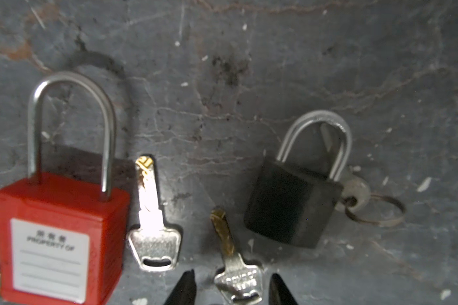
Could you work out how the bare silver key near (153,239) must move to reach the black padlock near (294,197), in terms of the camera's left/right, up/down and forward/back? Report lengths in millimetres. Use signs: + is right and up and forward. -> (59, 21, -18)
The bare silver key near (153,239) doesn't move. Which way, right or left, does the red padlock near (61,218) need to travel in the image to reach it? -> right
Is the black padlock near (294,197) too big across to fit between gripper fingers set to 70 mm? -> No
